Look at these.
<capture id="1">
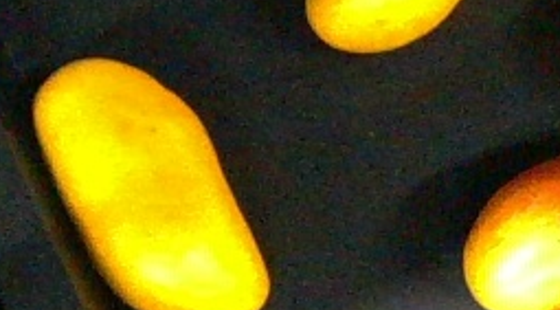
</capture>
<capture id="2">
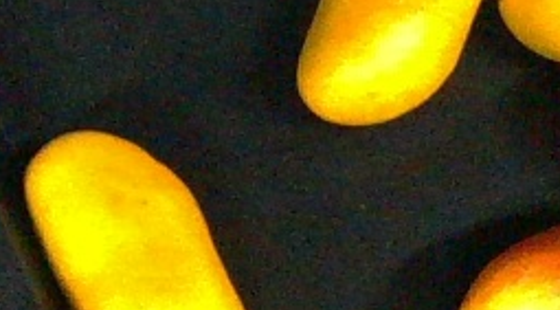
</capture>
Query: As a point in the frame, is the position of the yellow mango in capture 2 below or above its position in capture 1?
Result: below
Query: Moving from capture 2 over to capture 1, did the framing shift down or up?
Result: down
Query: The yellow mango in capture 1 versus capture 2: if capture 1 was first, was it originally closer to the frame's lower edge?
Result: no
